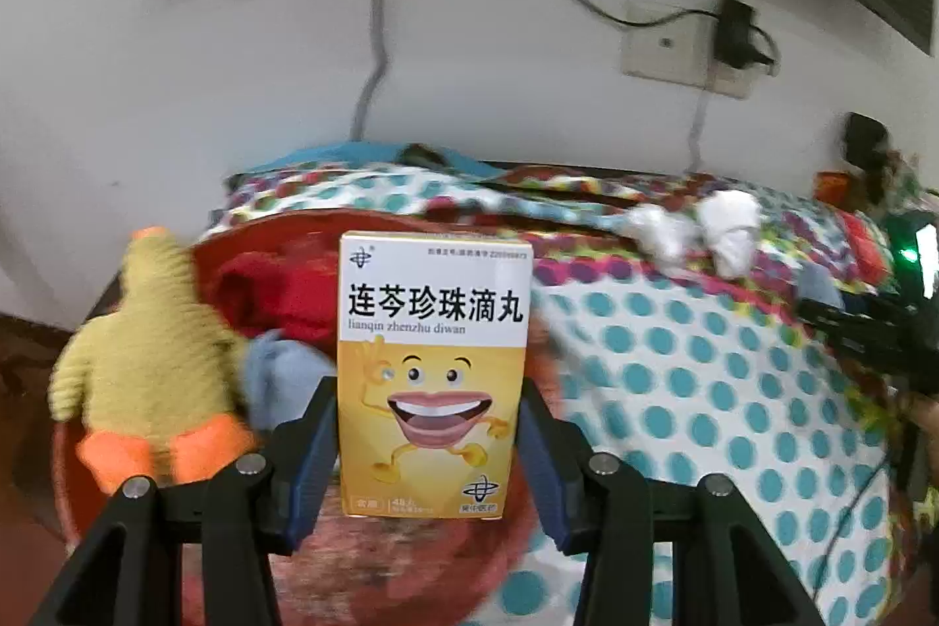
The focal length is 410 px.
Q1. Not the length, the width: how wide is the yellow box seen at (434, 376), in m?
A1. 0.051 m

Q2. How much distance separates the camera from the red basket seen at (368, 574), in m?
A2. 0.162 m

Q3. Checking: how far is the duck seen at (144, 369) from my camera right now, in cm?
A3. 17.2 cm

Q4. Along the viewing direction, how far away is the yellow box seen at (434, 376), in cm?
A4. 10.6 cm

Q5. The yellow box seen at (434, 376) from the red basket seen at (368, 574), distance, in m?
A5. 0.138 m

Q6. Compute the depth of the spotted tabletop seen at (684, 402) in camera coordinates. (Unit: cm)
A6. 21.8 cm

